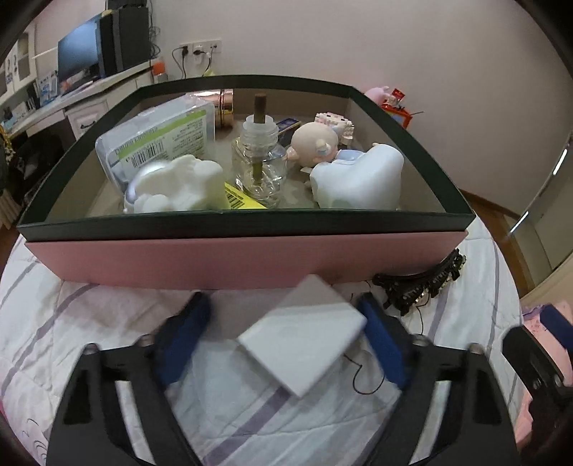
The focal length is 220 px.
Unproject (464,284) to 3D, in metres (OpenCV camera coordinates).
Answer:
(0.147, 0.039, 0.128)

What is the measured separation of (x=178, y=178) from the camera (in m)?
0.090

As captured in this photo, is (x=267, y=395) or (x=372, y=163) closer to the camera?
(x=267, y=395)

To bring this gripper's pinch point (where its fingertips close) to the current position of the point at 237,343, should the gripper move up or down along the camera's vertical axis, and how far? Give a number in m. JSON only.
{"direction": "down", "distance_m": 0.019}

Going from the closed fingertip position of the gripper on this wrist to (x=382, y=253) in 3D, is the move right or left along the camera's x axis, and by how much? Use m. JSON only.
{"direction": "right", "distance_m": 0.051}

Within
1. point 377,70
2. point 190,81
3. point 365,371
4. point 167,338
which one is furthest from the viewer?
point 377,70

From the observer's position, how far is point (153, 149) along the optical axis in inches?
4.61

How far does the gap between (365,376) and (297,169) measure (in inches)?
6.20

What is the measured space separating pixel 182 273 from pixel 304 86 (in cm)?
25.4

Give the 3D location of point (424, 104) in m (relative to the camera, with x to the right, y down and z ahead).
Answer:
(0.903, -0.833, 0.990)

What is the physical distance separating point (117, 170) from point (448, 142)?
180.8 cm

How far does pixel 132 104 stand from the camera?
18.4 cm

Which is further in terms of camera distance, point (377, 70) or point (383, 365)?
point (377, 70)

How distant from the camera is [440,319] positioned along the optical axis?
0.112m

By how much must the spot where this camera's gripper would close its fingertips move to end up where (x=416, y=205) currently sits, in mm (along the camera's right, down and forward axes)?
(102, -57, 12)

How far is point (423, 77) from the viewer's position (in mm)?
852

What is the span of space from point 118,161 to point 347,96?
269mm

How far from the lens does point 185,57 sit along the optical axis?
84.1 cm

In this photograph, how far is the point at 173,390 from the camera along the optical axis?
0.079m

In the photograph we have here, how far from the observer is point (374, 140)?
0.195 meters

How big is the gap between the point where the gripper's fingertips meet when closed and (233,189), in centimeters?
7.2

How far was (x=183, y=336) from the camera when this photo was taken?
0.079 m

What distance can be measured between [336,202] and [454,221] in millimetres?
69

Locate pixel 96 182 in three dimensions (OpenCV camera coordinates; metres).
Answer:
(-0.166, -0.047, 0.141)

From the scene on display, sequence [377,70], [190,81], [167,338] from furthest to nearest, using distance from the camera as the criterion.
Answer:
[377,70]
[190,81]
[167,338]

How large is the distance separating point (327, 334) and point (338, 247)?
0.039 metres

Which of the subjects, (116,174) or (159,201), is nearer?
(159,201)
